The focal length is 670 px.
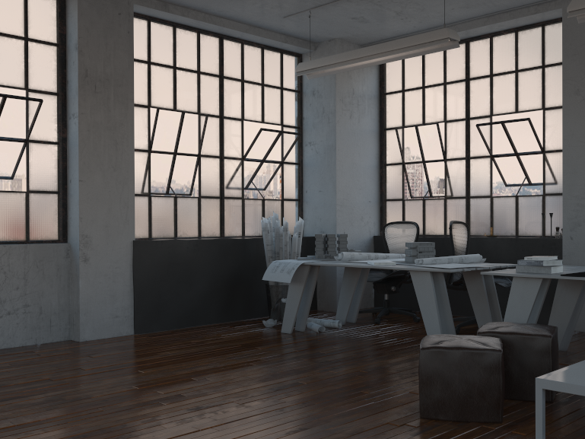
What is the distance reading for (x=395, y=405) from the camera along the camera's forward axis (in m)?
3.87

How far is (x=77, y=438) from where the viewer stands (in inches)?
132

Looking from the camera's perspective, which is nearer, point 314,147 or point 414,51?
point 414,51

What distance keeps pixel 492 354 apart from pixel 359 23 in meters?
4.88

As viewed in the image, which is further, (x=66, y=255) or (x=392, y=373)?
(x=66, y=255)

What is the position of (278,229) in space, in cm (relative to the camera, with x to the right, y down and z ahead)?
(-15, 11, 746)

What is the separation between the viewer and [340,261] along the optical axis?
6451 mm

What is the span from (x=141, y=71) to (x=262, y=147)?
165 cm

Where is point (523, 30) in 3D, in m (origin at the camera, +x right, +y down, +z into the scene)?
(2.49, -2.03, 7.19)

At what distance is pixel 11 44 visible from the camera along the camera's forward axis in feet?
19.8

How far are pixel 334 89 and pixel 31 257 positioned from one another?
3.92 meters

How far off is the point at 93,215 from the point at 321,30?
132 inches

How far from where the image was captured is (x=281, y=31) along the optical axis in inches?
306

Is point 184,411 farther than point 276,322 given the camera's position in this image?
No

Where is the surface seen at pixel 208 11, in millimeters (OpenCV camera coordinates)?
(-866, -2156, 7082)

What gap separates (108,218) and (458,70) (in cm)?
427

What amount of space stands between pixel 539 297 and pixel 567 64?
285 cm

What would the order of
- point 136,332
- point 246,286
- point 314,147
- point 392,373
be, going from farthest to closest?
point 314,147
point 246,286
point 136,332
point 392,373

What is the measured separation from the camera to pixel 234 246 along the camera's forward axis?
7363 millimetres

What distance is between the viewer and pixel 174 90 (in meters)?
7.16

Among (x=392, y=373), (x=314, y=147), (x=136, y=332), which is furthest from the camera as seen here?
(x=314, y=147)

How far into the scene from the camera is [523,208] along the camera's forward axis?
7185 mm

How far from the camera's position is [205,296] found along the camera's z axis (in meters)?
7.08
